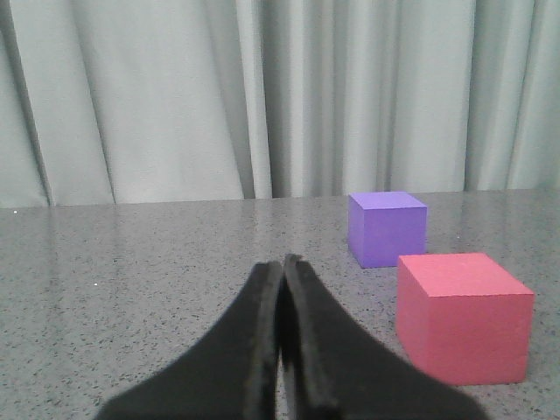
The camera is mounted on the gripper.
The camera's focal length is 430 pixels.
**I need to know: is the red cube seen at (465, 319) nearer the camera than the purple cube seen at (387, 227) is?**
Yes.

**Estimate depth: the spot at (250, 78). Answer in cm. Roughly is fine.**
63 centimeters.

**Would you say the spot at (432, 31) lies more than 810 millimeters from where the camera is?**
No.

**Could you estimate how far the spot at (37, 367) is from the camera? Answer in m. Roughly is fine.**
0.28 meters.

